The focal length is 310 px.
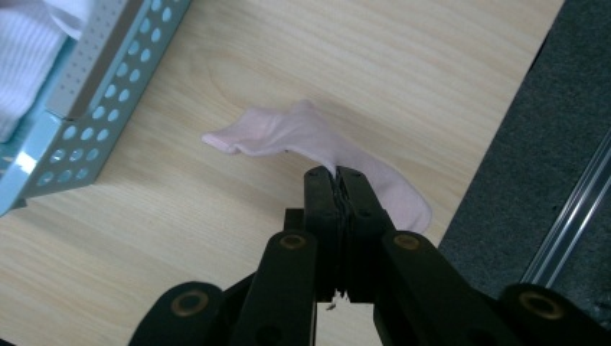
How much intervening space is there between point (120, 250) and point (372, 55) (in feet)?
0.775

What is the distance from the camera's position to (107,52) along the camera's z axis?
5.92 inches

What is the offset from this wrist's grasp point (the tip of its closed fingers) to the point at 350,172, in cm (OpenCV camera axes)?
(0.9, -0.7, 0.7)

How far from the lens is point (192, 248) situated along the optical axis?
0.767 ft

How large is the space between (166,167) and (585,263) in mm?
1139

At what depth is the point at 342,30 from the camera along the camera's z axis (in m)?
0.226

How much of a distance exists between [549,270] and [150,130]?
108.3cm

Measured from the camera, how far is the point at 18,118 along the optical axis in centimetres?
21.9

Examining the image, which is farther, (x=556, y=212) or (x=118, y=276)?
(x=556, y=212)

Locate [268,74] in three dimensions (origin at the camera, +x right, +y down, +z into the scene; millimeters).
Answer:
(-26, -71, 227)

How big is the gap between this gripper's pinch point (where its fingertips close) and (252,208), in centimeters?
13.1

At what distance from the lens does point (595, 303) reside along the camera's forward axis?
89.3 centimetres

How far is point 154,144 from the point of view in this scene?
0.229 m

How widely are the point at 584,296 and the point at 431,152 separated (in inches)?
40.66

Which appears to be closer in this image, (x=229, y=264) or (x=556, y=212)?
(x=229, y=264)

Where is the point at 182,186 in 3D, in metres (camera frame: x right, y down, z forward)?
(-0.091, 0.010, 0.231)

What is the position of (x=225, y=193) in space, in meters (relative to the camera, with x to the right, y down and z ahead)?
(-0.059, 0.016, 0.232)

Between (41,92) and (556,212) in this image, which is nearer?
(41,92)

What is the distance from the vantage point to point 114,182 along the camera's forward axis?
9.07 inches

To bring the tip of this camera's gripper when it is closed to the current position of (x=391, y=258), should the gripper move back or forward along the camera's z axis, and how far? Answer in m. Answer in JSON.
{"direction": "back", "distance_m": 0.046}

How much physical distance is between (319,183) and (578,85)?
108.9cm

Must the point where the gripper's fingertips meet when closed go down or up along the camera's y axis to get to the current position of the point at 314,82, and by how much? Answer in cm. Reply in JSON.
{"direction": "up", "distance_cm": 7.2}

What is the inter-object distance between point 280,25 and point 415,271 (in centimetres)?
21.1

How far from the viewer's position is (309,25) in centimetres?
22.6

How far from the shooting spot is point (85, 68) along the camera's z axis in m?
0.146
